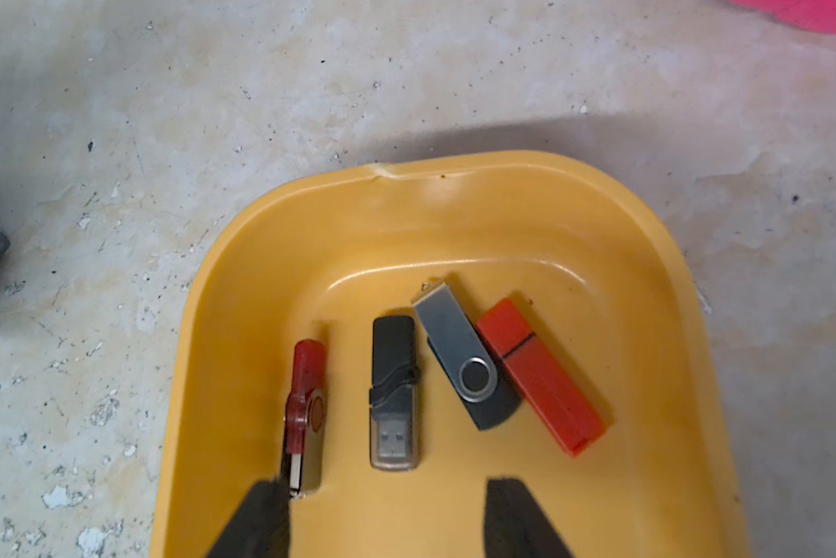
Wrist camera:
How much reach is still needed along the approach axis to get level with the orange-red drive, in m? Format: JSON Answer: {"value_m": 0.084}
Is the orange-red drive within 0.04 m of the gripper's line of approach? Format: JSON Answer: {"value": false}
